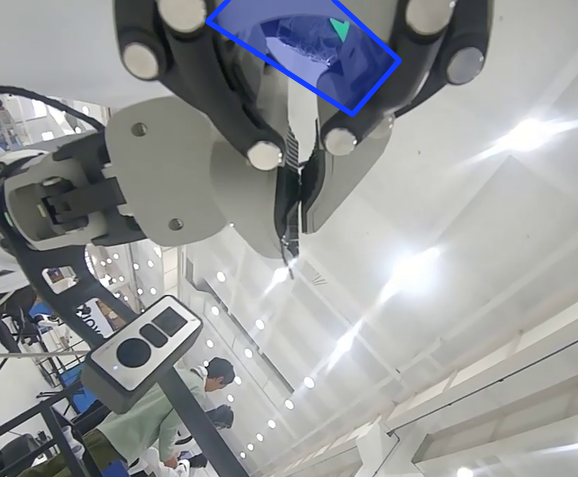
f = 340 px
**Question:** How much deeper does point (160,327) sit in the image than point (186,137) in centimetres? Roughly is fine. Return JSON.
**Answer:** {"answer_cm": 7}

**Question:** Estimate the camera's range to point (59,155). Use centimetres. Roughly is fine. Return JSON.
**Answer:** {"answer_cm": 15}

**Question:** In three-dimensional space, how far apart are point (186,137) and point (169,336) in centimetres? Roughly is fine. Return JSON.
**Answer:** {"answer_cm": 13}

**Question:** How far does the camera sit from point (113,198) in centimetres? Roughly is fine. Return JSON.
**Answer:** {"answer_cm": 14}

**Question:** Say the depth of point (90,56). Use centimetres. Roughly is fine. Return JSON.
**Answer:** {"answer_cm": 36}

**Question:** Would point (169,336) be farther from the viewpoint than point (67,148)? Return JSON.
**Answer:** {"answer": true}

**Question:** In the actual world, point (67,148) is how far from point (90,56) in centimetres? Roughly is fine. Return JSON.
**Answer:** {"answer_cm": 28}

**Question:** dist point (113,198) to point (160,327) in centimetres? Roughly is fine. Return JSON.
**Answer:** {"answer_cm": 10}

